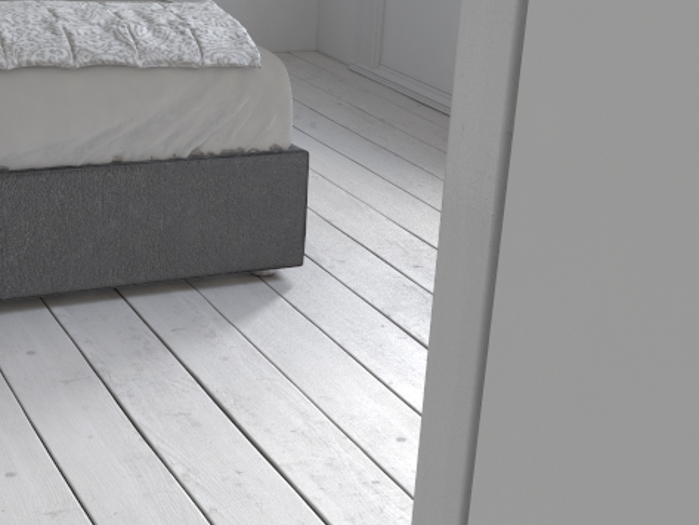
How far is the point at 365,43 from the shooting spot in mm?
5358

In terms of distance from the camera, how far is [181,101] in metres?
2.85

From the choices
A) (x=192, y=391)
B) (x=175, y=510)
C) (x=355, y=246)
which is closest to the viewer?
(x=175, y=510)

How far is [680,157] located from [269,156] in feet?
8.51

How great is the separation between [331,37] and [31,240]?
10.1 feet

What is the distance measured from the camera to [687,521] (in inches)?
17.1

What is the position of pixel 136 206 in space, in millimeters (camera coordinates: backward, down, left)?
(-2880, -122, 466)

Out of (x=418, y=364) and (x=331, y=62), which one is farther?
(x=331, y=62)

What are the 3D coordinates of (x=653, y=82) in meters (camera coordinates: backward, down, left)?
(-0.43, -0.06, -0.10)

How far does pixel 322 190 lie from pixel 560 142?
3373 millimetres

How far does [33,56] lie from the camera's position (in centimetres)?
269

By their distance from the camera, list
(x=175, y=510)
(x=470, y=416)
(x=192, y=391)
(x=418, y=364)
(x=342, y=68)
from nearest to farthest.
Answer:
(x=470, y=416) < (x=175, y=510) < (x=192, y=391) < (x=418, y=364) < (x=342, y=68)

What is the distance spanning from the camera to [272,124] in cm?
298

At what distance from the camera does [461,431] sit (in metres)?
0.58

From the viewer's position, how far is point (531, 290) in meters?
0.50

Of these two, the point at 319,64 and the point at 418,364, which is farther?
the point at 319,64

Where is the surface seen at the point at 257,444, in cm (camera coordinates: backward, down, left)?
(-234, 33, 16)

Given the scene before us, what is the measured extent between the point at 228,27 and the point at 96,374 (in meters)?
0.86

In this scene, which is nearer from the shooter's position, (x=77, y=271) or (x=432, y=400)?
(x=432, y=400)

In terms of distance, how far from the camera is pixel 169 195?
9.54ft

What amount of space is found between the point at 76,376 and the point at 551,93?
2198 mm

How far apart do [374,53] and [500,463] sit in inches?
191

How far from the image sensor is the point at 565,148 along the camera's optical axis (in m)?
0.48
